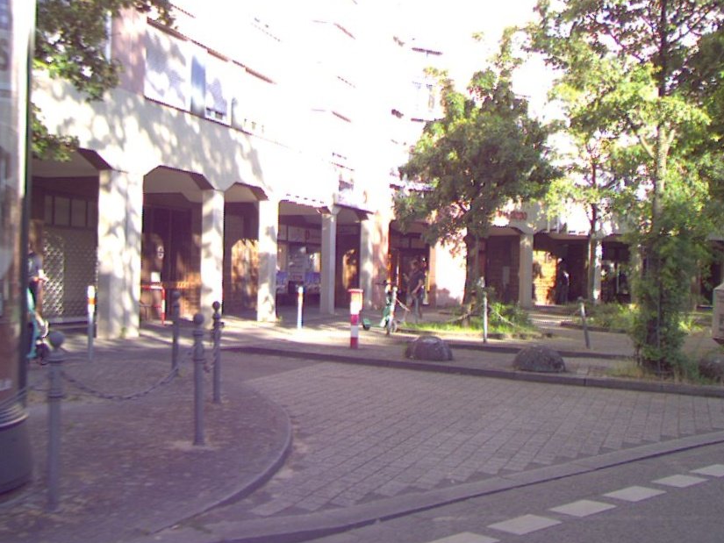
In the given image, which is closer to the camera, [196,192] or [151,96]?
[151,96]

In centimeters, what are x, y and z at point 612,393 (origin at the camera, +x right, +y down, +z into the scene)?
(321, 152, 1181)

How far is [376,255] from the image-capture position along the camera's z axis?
31.5 metres

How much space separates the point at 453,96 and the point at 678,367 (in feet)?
32.0

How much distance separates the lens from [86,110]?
15333mm

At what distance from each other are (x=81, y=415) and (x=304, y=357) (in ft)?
22.1

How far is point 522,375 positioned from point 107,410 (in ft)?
23.3

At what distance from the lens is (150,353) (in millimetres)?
13625

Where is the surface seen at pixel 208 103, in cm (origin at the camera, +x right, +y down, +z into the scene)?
(-357, -375, 1986)

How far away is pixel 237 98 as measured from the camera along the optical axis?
69.4 ft

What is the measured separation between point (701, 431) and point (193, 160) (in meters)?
12.6

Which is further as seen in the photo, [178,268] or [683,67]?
[178,268]

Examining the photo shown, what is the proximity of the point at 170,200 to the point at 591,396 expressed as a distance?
560 inches

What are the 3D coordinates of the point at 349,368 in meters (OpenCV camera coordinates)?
(-0.21, 1.40, 13.05)

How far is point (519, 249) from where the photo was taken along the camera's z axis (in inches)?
1661

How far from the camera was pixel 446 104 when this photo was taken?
22756 mm

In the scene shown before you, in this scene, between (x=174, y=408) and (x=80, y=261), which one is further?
(x=80, y=261)

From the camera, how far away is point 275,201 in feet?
89.9

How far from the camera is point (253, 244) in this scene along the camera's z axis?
27.6m

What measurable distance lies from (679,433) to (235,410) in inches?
176

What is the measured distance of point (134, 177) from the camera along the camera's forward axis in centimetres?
1684

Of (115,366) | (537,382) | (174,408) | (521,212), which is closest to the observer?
(174,408)

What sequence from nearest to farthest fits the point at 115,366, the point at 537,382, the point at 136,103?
the point at 115,366 < the point at 537,382 < the point at 136,103
